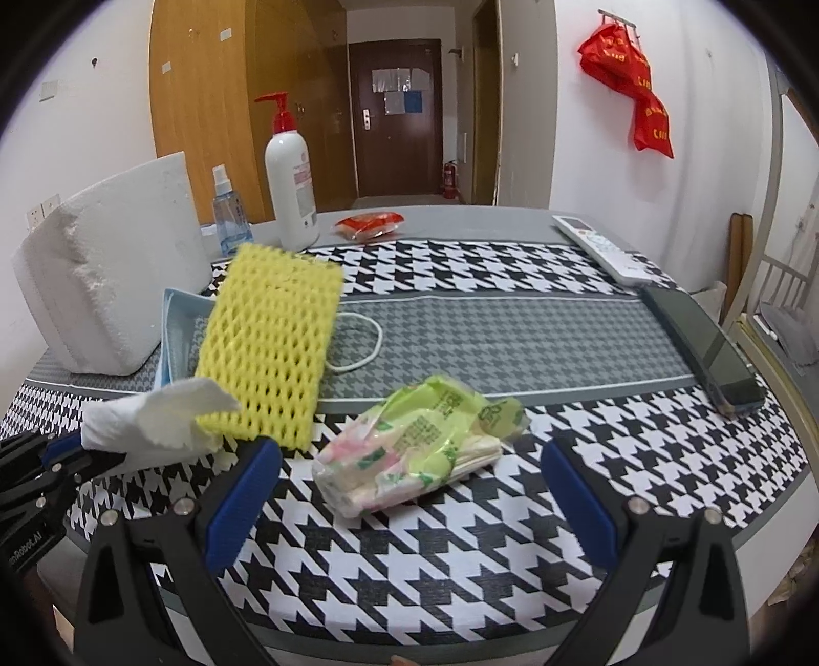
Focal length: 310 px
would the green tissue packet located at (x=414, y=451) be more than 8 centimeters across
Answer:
no
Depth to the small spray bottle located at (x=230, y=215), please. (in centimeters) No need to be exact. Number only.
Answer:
34
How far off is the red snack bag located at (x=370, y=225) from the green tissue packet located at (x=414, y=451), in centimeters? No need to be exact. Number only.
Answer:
29
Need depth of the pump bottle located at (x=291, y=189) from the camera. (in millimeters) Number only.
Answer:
299
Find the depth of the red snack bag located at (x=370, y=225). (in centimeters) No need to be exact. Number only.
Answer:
34
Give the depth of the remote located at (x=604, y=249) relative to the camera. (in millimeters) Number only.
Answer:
297
